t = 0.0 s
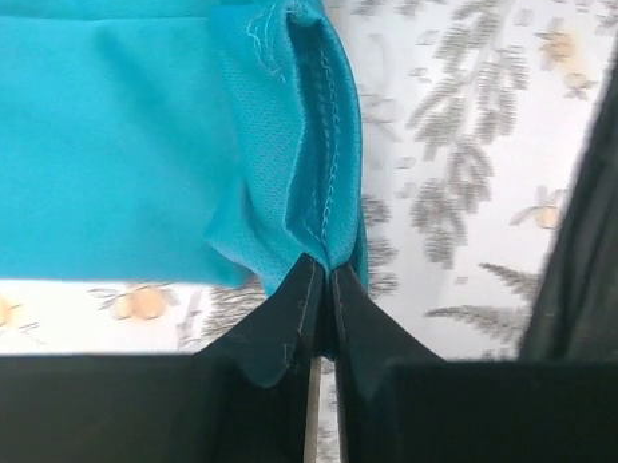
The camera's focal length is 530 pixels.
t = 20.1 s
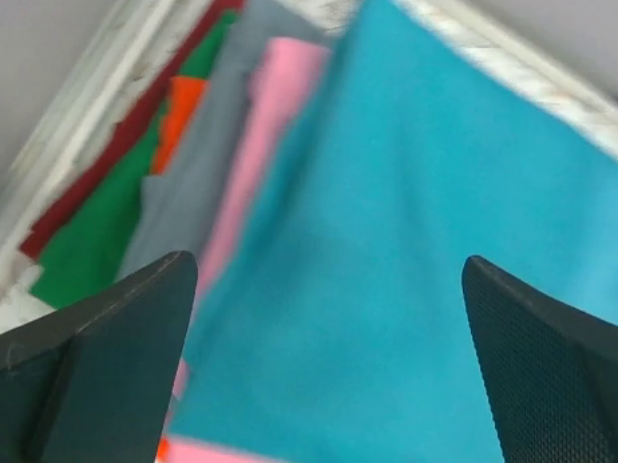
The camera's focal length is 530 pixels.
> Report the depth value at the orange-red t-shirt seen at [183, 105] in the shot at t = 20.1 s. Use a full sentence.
The orange-red t-shirt seen at [183, 105] in the shot at t = 20.1 s appears at a camera distance of 28 cm.
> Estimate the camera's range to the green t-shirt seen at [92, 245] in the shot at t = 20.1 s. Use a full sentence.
The green t-shirt seen at [92, 245] in the shot at t = 20.1 s sits 29 cm from the camera.
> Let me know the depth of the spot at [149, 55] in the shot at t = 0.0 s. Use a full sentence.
The distance from the camera to the spot at [149, 55] in the shot at t = 0.0 s is 19 cm.
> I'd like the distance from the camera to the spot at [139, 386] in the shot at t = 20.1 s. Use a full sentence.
The camera sees the spot at [139, 386] in the shot at t = 20.1 s at a depth of 11 cm.
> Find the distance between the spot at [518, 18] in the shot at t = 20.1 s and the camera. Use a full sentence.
The distance between the lens and the spot at [518, 18] in the shot at t = 20.1 s is 40 cm.
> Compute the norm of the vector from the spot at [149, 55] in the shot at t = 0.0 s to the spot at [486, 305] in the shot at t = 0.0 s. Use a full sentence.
The spot at [149, 55] in the shot at t = 0.0 s and the spot at [486, 305] in the shot at t = 0.0 s sit about 15 cm from each other.
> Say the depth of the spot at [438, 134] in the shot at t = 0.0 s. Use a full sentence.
Seen from the camera, the spot at [438, 134] in the shot at t = 0.0 s lies at a depth of 19 cm.
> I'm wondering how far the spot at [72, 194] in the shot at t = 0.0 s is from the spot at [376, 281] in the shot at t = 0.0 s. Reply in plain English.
Straight-line distance, the spot at [376, 281] in the shot at t = 0.0 s to the spot at [72, 194] in the shot at t = 0.0 s: 12 cm.
